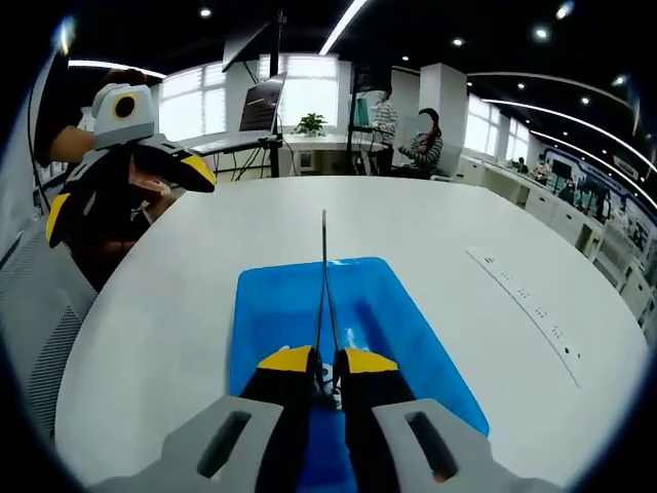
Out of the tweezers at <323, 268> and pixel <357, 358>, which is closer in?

pixel <357, 358>

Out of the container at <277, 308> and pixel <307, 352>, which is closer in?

pixel <307, 352>

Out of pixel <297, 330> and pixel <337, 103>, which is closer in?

pixel <297, 330>

